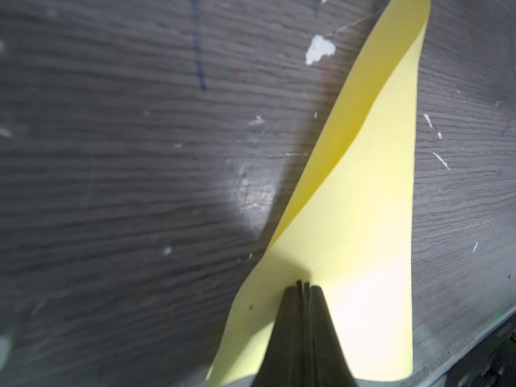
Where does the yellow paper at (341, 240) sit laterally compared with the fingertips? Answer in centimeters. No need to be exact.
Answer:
2 centimeters right
